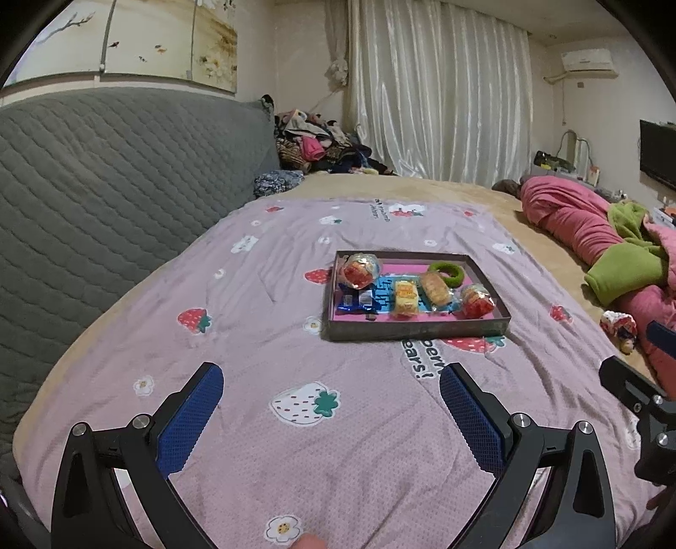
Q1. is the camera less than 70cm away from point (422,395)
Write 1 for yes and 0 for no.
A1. 1

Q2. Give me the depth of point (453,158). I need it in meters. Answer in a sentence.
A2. The distance from the camera to point (453,158) is 2.352m.

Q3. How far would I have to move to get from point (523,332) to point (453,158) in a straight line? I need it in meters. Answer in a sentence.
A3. A straight line from point (523,332) to point (453,158) would be 2.661m long.

